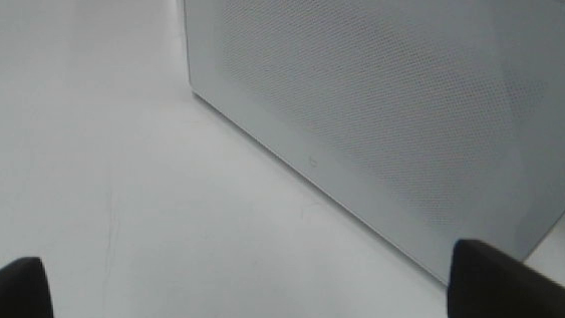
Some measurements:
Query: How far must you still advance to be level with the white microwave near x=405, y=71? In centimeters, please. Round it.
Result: 22
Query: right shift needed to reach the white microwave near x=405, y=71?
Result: yes
